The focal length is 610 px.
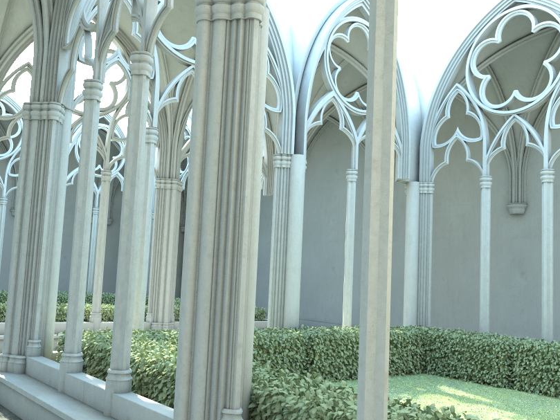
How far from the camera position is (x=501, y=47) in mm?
14119

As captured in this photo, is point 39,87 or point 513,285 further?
point 513,285

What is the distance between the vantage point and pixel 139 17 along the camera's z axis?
21.8ft

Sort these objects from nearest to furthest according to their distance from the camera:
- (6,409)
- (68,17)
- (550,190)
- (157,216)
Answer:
(6,409), (68,17), (550,190), (157,216)

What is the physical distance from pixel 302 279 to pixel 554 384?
1327 centimetres

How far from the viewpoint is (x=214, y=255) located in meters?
4.71

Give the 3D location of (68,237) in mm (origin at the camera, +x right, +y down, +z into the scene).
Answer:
(-9140, 1195, 26124)

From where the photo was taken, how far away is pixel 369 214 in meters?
3.62

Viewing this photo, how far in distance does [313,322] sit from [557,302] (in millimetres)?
8830

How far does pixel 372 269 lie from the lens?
3579 millimetres

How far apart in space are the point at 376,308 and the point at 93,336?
5283 millimetres

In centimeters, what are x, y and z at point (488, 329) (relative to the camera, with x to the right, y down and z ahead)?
(413, 238, 1236)

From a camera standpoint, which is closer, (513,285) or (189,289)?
(189,289)

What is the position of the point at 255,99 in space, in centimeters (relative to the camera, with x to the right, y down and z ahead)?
(-20, -89, 492)

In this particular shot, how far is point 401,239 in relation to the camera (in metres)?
19.6

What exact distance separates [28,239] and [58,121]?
1.71 metres

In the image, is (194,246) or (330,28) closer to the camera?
(194,246)

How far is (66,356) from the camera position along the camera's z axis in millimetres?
6972

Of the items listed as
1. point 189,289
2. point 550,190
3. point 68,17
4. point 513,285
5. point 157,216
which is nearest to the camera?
point 189,289

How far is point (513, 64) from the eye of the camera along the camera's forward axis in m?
15.7

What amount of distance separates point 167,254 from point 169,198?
1350mm

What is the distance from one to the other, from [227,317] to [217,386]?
0.52 m

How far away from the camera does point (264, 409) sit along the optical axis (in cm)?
483
